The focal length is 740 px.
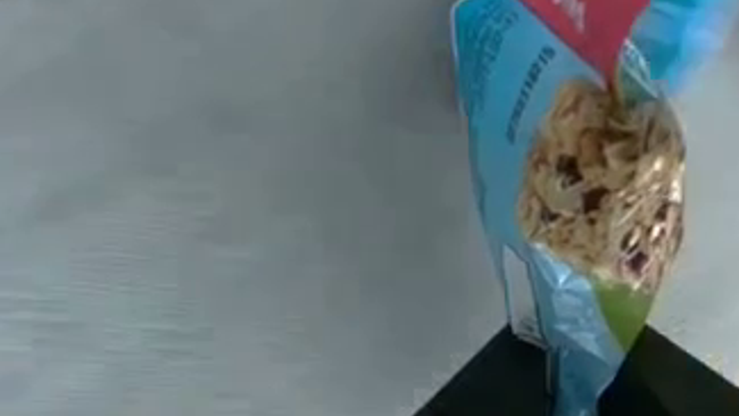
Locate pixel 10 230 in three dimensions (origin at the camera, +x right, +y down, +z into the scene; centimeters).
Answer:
(-4.5, 0.3, 10.3)

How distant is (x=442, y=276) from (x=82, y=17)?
0.064 meters

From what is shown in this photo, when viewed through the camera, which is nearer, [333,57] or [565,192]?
[565,192]

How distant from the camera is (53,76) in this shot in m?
0.097

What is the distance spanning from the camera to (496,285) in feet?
0.420

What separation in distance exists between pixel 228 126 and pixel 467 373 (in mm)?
48

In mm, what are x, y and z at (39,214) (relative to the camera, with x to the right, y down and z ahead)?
(-41, 1, 103)

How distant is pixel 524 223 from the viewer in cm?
8.5

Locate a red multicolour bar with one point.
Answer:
(578, 194)

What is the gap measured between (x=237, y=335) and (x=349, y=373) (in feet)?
0.067

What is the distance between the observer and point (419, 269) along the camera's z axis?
12.2 centimetres

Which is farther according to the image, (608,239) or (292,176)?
(292,176)

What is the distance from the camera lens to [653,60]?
9.9cm

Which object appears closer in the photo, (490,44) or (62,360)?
(490,44)

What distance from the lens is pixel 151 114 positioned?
0.102 m

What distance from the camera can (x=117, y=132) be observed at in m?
0.102

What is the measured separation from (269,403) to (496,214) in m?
0.056

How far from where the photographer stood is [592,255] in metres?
0.080
